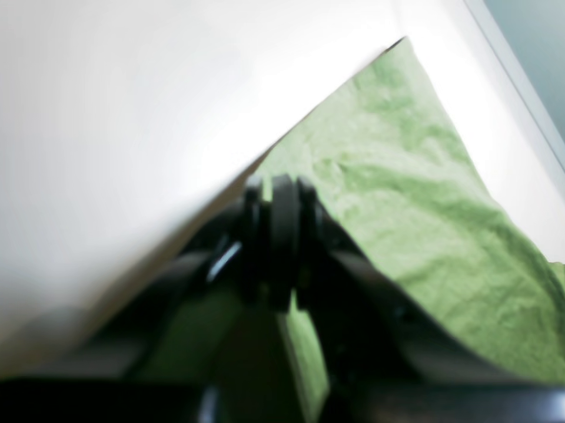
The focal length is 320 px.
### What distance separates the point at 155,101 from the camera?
roughly 0.198 m

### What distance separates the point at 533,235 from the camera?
roughly 0.445 m

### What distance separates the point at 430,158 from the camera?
roughly 0.305 m

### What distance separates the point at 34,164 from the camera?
roughly 0.157 m

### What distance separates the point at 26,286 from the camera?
roughly 0.144 m

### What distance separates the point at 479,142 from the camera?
roughly 0.409 m

